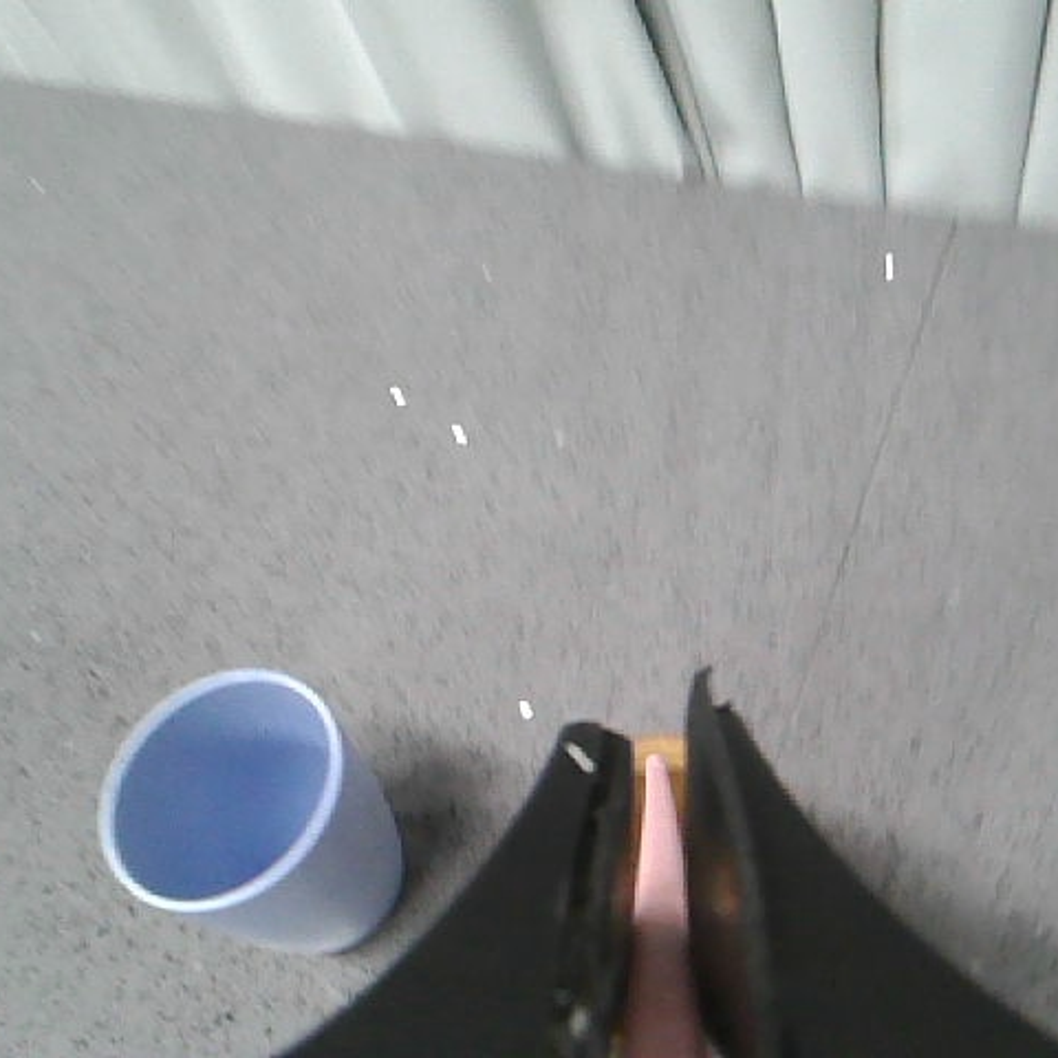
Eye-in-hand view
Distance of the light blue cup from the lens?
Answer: around 40.6 cm
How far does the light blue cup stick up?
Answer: around 10.7 cm
